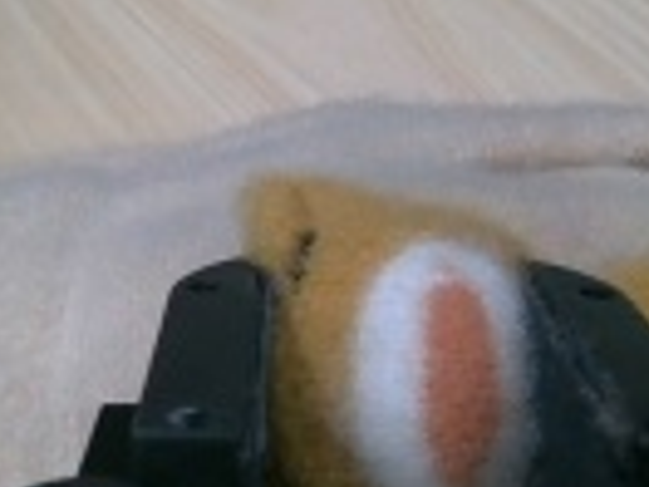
measured depth of the surface at 641,445 ... 2.7 in.
range to the surface at 2,66 ... 10.5 in.
depth reading for the surface at 7,159 ... 9.8 in.
range to the surface at 208,7 ... 10.8 in.
